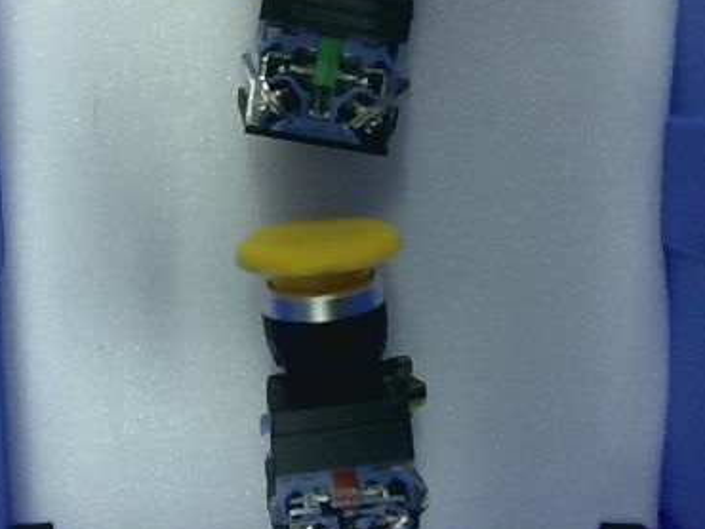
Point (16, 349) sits 8in from the camera.
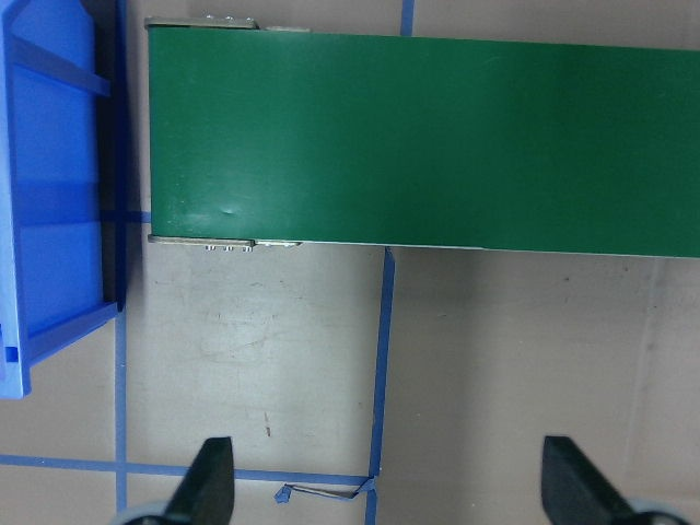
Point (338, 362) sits 18in from the camera.
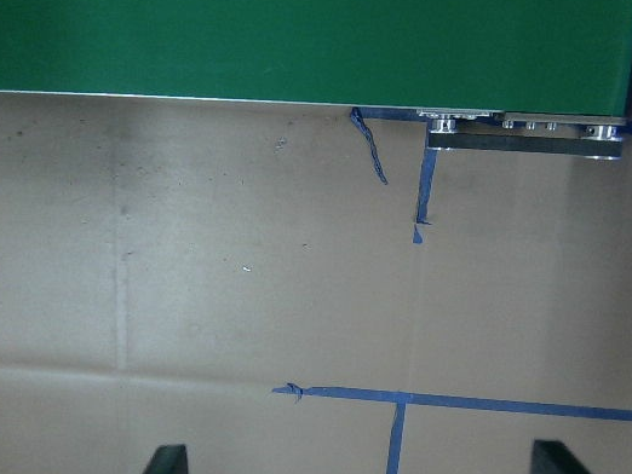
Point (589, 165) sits 17in from the camera.
